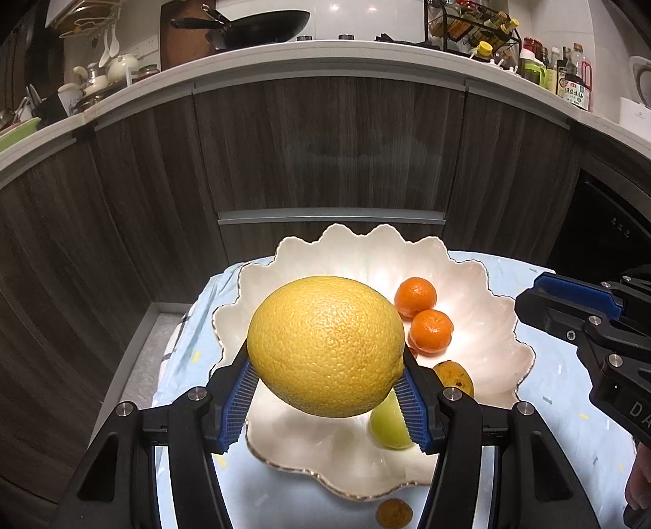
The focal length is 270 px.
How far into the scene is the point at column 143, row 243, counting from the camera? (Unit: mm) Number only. 678
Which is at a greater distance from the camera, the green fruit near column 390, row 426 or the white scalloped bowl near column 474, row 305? white scalloped bowl
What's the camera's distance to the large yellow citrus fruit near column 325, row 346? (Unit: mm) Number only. 73
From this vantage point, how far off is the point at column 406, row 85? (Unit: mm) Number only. 427
